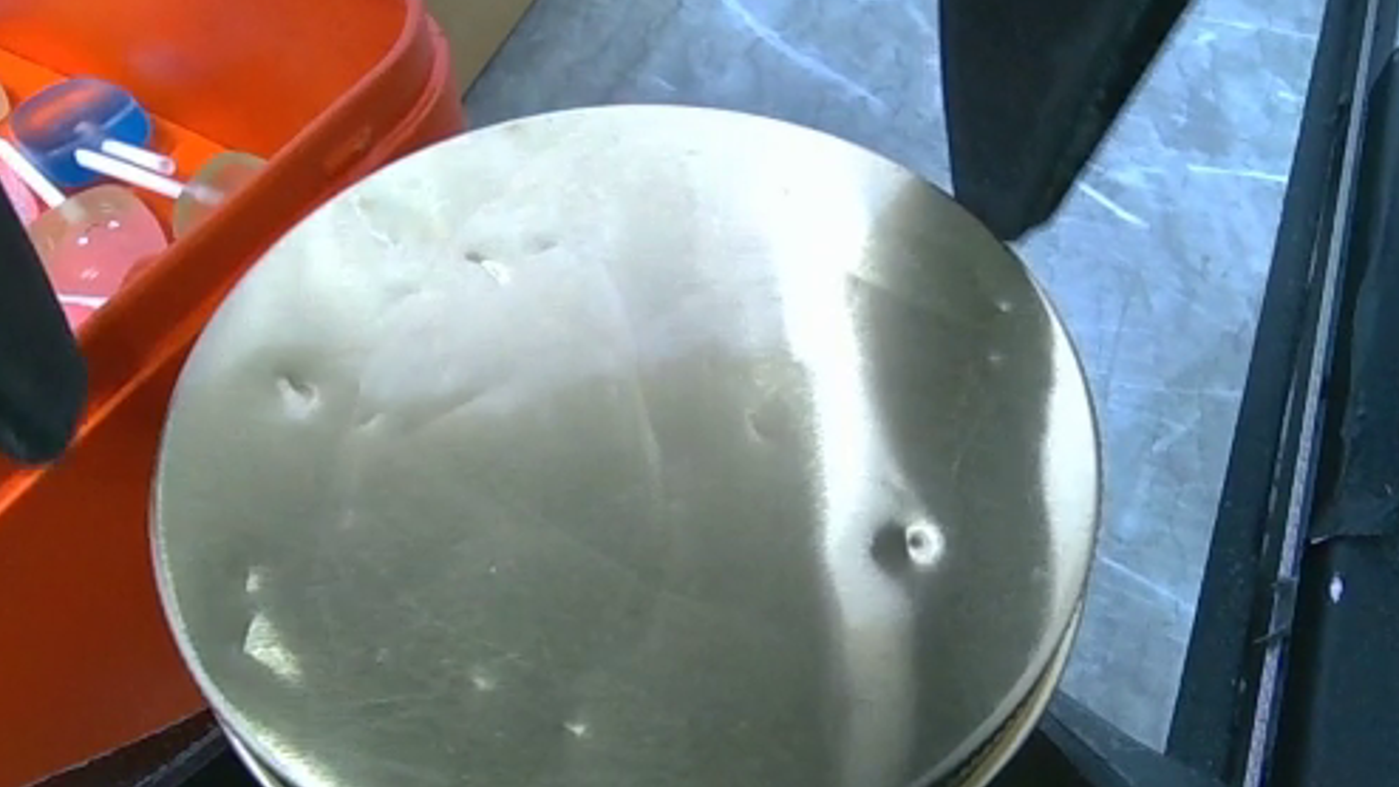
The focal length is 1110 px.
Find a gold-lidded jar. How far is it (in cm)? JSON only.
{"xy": [624, 525], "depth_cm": 9.0}
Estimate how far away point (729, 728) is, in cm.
8.1
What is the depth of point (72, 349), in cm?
9.8
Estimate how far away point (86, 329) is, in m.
0.110
